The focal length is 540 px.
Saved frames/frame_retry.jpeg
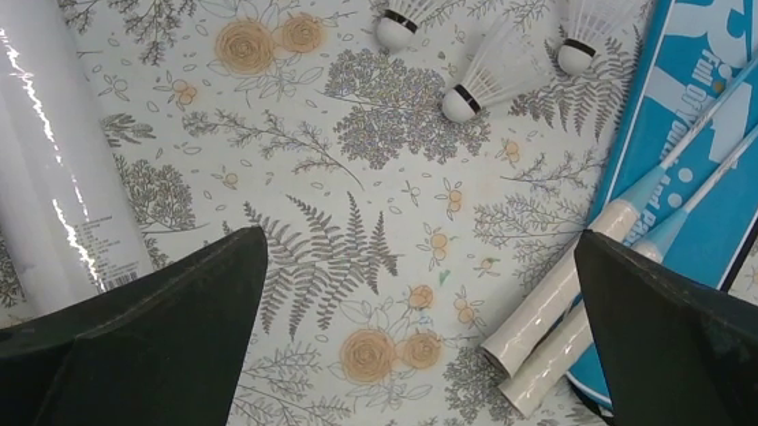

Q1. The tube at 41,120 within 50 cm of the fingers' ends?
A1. Yes

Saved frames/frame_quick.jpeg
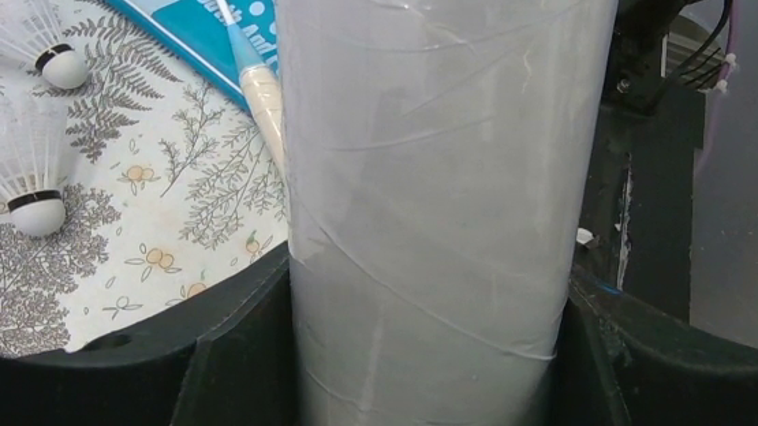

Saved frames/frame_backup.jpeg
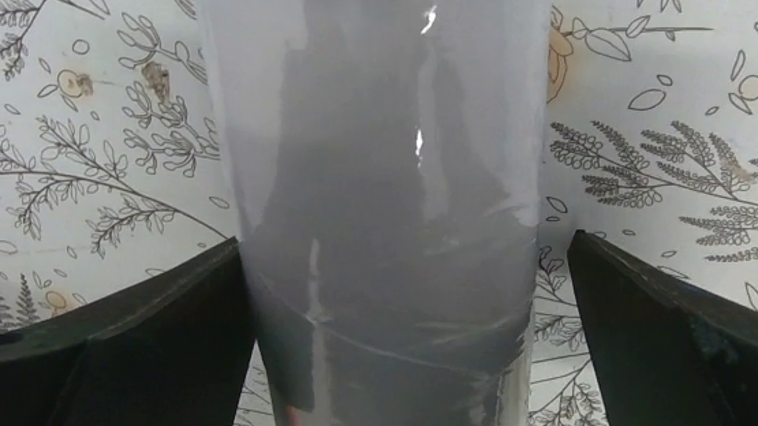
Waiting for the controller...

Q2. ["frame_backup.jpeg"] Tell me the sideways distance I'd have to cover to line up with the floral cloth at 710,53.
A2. 6.8 cm to the right

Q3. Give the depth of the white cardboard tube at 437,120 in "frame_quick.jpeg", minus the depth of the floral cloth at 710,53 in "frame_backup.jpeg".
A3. -5.1 cm

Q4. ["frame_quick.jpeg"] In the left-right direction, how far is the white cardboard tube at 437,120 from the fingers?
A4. 0.3 cm to the right

